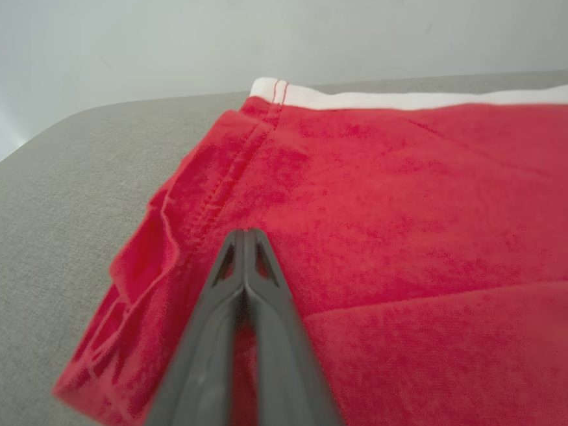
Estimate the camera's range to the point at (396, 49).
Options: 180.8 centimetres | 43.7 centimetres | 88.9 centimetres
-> 43.7 centimetres
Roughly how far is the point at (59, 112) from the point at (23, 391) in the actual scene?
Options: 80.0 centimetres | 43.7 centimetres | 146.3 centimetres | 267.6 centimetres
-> 80.0 centimetres
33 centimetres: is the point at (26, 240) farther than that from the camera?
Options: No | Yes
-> No
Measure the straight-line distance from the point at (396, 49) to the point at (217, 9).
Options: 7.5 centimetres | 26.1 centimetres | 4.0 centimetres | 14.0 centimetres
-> 26.1 centimetres
